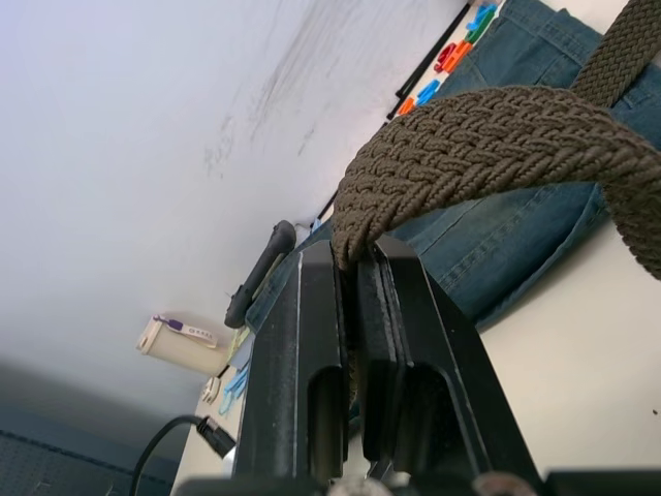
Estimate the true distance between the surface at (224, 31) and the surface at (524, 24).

440 millimeters

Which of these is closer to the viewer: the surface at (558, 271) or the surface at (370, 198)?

the surface at (370, 198)

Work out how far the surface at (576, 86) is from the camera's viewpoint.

285 millimeters

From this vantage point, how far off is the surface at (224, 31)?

632 millimeters

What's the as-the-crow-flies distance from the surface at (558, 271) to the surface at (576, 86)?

143 millimeters

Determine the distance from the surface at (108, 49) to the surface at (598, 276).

735 millimeters

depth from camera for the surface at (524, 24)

410 millimeters

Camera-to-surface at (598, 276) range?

211 millimeters

